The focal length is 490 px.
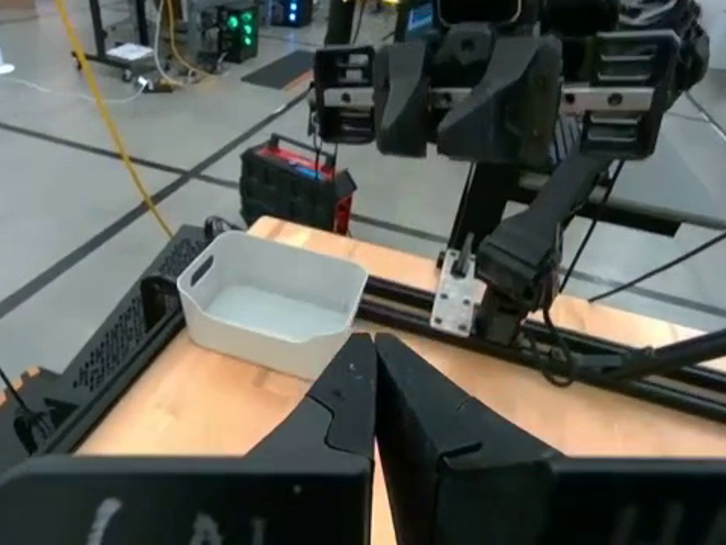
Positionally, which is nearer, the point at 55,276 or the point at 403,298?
the point at 403,298

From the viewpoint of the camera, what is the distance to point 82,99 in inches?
133.03

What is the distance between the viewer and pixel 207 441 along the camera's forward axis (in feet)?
1.497

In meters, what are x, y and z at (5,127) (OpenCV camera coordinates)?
(-2.231, -0.903, 2.874)

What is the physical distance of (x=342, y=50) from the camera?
287mm

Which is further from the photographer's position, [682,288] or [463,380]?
[682,288]

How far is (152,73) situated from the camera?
149.71 inches

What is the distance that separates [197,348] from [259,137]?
2.909 meters

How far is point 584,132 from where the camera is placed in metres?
0.253

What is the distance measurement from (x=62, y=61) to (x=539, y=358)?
15.546 ft

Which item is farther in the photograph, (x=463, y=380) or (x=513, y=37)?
(x=463, y=380)

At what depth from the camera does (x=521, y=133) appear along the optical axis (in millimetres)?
241

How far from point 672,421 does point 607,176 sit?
483mm

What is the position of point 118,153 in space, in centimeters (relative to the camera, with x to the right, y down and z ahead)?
(-144.4, -70.2, 278.6)

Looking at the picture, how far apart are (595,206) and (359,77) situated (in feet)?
2.425

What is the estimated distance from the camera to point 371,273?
2.327 ft

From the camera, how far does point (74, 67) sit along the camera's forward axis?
12.752 ft
